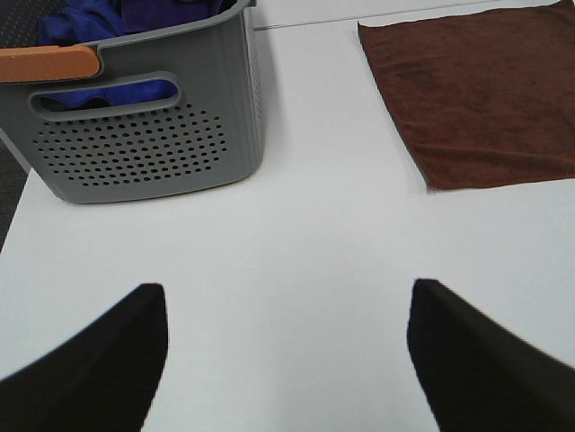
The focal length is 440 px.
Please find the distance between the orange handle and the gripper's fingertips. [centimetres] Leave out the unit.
29.9
